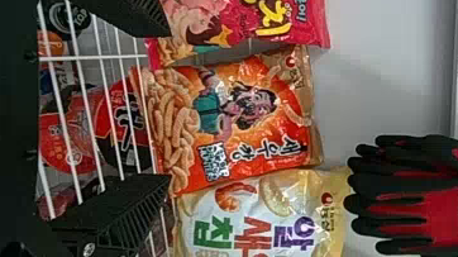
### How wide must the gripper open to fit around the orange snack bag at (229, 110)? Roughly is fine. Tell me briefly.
20 centimeters wide.

